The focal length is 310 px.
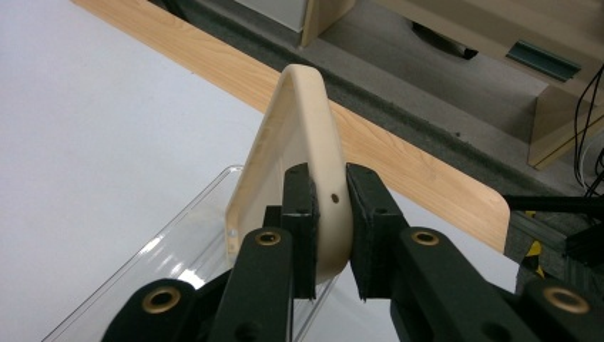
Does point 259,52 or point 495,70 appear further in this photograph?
point 495,70

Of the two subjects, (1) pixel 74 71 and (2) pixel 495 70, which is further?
(2) pixel 495 70

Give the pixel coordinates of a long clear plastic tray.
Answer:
(178,264)

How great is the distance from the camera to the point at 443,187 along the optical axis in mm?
353

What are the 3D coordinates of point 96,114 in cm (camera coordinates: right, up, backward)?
(-20.5, 5.6, -30.7)

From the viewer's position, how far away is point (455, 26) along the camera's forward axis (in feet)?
3.665

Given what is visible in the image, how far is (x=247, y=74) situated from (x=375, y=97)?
1.102 meters

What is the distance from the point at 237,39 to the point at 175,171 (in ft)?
4.565

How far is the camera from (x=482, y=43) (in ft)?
3.635

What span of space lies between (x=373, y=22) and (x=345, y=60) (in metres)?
0.467

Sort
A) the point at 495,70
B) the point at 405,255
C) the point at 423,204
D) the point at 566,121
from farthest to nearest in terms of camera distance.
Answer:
the point at 495,70, the point at 566,121, the point at 423,204, the point at 405,255

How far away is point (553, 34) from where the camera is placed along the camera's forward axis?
0.982m

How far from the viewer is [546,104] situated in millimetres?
1471

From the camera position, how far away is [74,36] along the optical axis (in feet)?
1.211

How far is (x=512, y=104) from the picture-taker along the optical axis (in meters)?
1.559

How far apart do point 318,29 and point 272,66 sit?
349 millimetres

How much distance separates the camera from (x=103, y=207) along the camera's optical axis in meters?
0.254

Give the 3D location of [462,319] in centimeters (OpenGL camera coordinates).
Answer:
(2.5, -2.3, -4.7)
